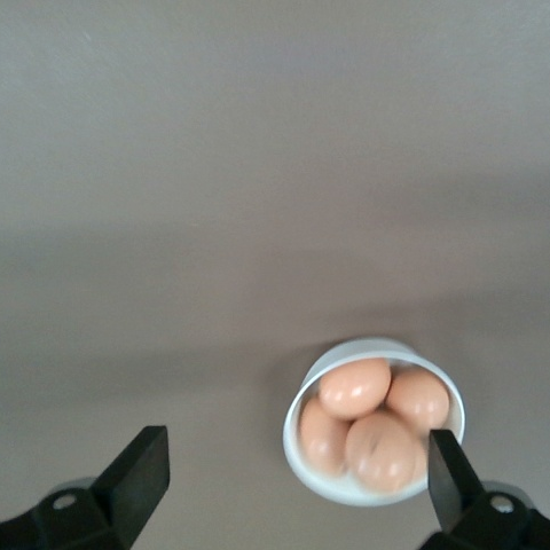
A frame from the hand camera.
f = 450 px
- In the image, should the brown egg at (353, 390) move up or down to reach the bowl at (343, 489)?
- down
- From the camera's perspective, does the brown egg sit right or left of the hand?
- right
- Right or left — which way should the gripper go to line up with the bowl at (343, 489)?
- right
